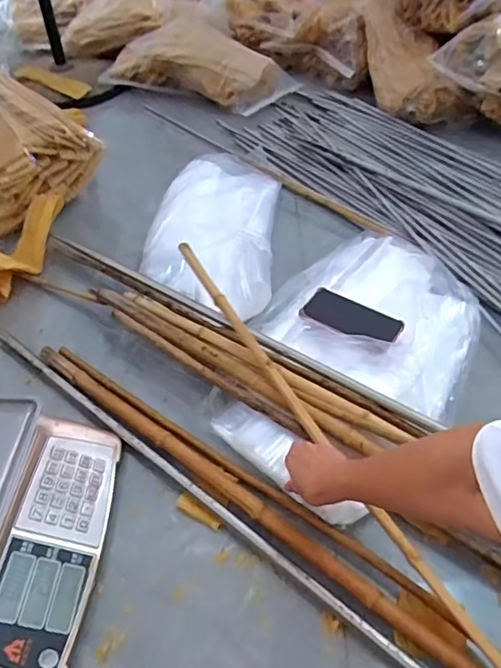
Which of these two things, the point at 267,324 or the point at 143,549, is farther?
the point at 267,324

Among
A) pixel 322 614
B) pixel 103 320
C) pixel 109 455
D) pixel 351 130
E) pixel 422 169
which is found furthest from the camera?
pixel 351 130

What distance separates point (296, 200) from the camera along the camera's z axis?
3.967ft

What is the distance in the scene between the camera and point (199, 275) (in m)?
0.910

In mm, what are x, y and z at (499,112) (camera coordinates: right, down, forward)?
(623, -554, 1334)

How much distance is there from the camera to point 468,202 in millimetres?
1164

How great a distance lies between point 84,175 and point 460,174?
2.817 feet

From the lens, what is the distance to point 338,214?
1174 millimetres

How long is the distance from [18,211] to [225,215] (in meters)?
0.446

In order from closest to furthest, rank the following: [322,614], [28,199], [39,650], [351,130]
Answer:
[39,650]
[322,614]
[28,199]
[351,130]

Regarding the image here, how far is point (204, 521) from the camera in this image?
0.687 meters

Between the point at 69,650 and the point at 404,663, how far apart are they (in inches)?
14.42

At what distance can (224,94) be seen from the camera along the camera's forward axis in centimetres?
152.9

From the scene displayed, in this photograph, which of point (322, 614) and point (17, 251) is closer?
point (322, 614)

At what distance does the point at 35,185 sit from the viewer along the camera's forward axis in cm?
110.3

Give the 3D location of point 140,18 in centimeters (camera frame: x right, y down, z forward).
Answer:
(-34.7, -99.6, 168.5)

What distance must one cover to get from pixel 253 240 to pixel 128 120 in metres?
0.745

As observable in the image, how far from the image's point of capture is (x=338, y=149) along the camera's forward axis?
1327 millimetres

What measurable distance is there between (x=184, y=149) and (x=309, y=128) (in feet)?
1.111

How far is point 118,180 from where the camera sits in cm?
130.9

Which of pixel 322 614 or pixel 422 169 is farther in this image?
pixel 422 169

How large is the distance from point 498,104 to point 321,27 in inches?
24.69

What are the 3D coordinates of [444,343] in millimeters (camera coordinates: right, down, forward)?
(296, 15, 813)
